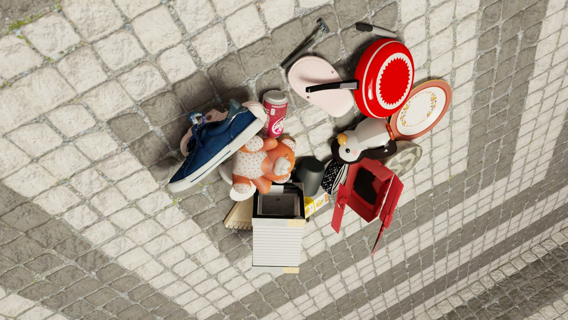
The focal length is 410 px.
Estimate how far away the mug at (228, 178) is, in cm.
110.5
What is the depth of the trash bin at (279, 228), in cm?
121.3
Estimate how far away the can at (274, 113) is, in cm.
103.3
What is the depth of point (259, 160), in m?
1.00
